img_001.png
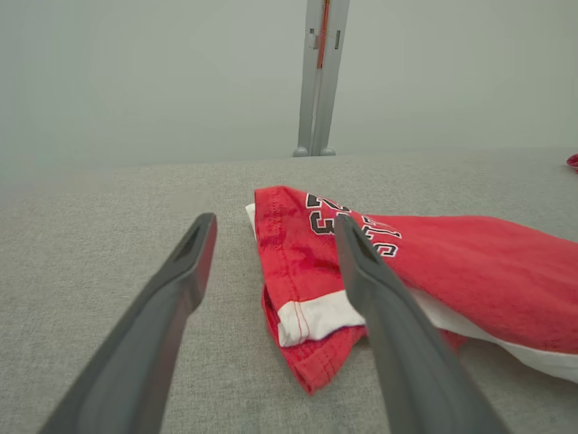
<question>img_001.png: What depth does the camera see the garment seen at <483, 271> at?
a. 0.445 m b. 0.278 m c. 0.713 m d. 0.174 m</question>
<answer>d</answer>
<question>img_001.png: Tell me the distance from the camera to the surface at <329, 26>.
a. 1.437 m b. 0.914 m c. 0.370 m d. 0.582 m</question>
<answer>d</answer>
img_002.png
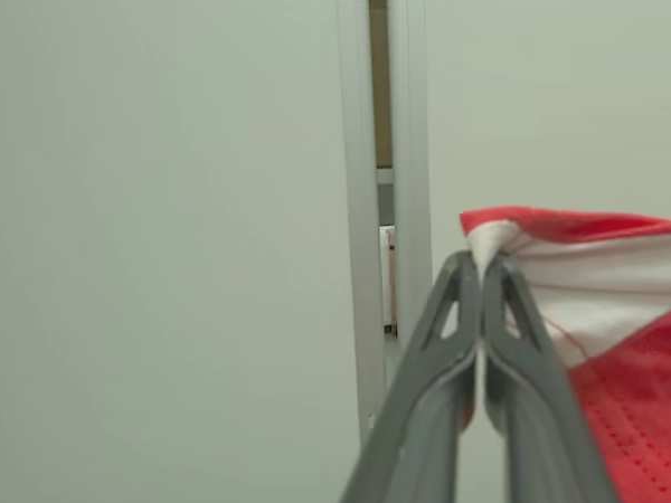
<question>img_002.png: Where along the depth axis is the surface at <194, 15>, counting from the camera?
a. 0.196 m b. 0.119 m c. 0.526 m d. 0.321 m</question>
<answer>c</answer>
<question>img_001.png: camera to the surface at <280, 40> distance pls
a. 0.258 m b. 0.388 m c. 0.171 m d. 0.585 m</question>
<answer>d</answer>
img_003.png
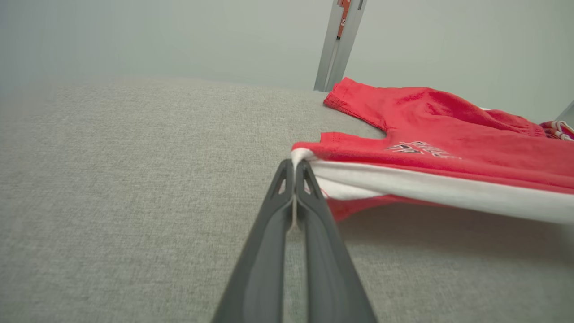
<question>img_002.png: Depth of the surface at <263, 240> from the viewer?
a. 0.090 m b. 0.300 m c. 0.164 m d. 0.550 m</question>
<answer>d</answer>
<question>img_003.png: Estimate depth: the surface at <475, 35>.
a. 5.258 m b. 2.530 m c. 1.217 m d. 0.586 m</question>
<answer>d</answer>
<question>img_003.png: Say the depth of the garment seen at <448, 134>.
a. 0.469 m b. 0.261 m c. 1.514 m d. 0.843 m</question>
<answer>b</answer>
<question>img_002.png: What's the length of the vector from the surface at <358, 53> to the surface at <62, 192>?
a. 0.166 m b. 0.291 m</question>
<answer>b</answer>
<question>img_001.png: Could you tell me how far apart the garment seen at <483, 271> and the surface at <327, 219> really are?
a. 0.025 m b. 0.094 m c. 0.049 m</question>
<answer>b</answer>
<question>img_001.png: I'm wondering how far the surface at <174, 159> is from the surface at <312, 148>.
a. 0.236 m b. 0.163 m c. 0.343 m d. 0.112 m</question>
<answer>c</answer>
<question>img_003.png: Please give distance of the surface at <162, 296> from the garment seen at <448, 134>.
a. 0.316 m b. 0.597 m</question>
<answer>a</answer>
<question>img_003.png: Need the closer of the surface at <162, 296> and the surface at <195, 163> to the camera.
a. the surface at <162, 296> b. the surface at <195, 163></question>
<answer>a</answer>
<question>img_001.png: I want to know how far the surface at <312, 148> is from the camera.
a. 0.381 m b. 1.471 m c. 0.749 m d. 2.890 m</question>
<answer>c</answer>
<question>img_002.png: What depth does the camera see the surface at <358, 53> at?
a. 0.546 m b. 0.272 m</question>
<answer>a</answer>
